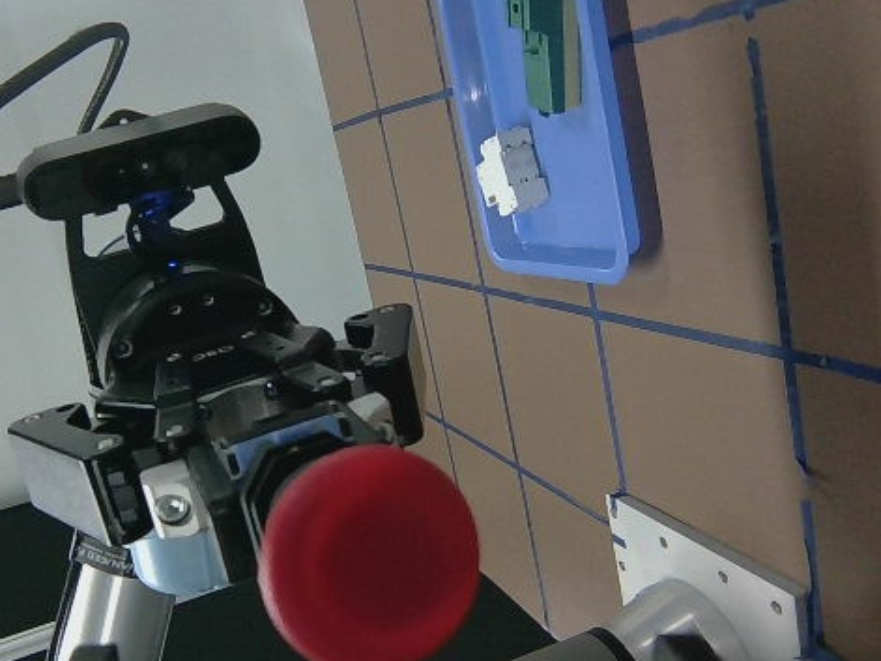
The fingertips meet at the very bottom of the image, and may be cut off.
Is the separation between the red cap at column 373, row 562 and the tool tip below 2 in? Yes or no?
Yes.
